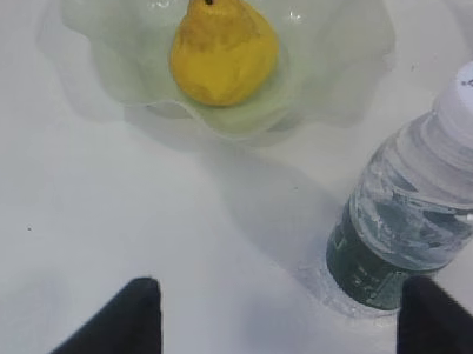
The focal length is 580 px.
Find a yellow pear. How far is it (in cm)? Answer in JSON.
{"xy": [226, 46], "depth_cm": 35.8}
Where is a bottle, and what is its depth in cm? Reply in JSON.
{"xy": [422, 199], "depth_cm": 24.2}
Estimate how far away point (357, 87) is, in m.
0.387
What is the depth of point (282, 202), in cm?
37.6
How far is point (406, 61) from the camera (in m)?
0.461
